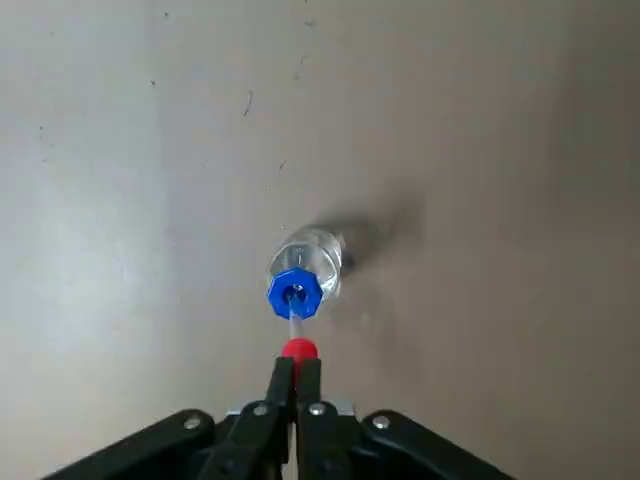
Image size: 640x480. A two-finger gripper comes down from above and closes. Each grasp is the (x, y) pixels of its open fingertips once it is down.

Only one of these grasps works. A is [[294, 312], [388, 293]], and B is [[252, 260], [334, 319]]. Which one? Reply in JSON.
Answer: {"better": "B", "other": "finger_hits_object"}

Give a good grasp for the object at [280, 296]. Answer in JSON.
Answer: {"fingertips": [[250, 273], [350, 285]]}

